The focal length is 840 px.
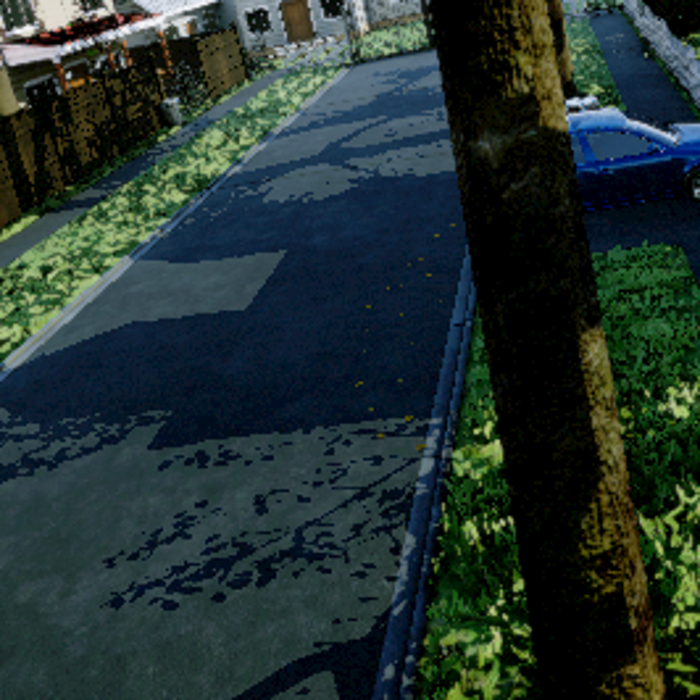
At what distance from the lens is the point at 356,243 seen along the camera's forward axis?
14474mm

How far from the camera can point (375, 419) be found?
9471 mm

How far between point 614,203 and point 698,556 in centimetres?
723

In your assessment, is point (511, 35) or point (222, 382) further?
point (222, 382)

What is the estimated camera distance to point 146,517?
29.1ft

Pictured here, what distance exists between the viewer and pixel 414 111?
2302 centimetres

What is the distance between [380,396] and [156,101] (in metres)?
21.0

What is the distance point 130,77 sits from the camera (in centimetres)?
2602

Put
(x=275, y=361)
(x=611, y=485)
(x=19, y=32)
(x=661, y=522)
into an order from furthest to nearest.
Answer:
(x=19, y=32) → (x=275, y=361) → (x=661, y=522) → (x=611, y=485)

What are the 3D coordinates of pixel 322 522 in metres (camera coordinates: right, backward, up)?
(-0.24, -8.17, -1.48)

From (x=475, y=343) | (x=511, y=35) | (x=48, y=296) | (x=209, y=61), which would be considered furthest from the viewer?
(x=209, y=61)

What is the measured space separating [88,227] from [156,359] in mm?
8057

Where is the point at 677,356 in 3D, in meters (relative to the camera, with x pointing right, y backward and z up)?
(3.42, -8.88, -0.01)

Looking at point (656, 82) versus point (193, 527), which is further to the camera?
point (656, 82)

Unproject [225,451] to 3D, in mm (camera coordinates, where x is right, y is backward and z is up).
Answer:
(-1345, -9587, -1003)

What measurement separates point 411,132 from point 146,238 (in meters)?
7.41

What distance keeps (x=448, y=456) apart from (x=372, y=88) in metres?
21.8

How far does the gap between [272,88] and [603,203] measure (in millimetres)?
22133

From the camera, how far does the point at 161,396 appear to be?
11057 millimetres

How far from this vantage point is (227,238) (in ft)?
53.5

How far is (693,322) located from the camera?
30.8 feet

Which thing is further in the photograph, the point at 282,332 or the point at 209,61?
the point at 209,61

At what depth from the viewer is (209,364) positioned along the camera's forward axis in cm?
1155
